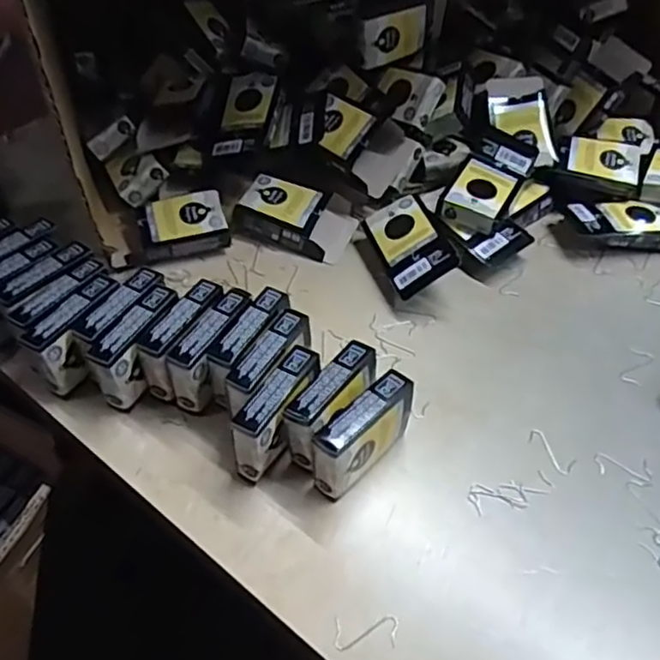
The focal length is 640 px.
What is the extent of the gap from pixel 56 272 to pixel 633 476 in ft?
1.370

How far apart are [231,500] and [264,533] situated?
31mm

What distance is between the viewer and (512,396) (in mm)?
461

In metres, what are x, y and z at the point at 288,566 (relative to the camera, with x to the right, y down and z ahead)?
(-0.024, 0.139, 0.377)

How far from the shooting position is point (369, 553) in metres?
0.384

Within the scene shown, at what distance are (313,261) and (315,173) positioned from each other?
0.299 ft

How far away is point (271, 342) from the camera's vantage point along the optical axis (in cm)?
41.8

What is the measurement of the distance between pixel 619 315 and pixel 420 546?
262 mm

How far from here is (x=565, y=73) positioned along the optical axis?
24.40 inches

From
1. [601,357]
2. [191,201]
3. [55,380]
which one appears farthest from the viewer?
[191,201]

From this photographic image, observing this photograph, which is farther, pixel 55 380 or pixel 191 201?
pixel 191 201

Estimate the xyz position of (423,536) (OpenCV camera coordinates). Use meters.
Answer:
(0.057, 0.125, 0.391)

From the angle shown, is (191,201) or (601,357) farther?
(191,201)

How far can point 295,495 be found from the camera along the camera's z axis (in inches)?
16.05

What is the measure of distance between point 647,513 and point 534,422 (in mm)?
88

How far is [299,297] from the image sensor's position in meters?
0.523

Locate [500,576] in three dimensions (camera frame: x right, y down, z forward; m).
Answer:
(0.100, 0.144, 0.377)

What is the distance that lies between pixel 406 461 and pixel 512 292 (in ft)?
0.620

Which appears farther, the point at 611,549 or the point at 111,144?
the point at 111,144

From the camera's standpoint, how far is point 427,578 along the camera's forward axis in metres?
0.374

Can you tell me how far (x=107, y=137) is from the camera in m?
0.576

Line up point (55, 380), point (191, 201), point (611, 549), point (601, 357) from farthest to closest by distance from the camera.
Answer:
point (191, 201)
point (601, 357)
point (55, 380)
point (611, 549)

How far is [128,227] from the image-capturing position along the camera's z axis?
0.548 metres
